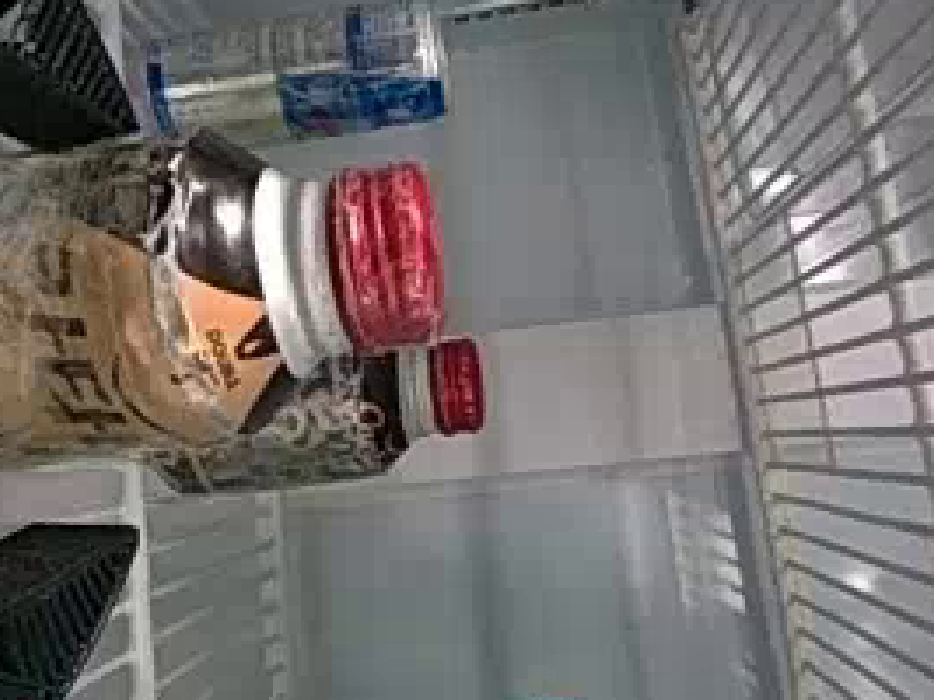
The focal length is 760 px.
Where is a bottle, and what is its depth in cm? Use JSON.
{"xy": [43, 306], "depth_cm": 12.9}
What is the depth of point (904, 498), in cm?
40.0
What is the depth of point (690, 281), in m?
0.45
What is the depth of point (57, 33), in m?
0.14
